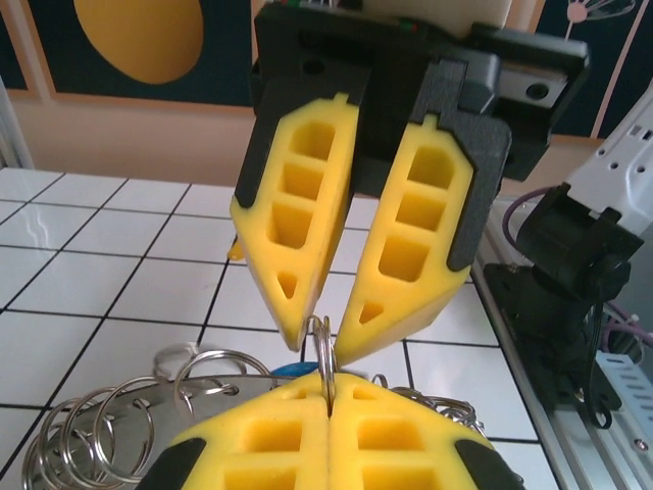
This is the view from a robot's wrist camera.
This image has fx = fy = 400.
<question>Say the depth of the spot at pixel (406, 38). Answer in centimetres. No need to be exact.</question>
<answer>11</answer>
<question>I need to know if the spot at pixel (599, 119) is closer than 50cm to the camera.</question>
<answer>No.</answer>
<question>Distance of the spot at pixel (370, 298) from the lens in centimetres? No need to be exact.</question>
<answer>10</answer>
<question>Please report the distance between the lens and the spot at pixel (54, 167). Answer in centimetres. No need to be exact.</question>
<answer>69</answer>
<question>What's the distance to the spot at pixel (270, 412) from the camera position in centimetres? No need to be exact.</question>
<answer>7</answer>
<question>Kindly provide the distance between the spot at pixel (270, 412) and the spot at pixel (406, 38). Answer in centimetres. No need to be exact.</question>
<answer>10</answer>
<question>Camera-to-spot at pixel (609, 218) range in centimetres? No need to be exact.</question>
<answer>32</answer>
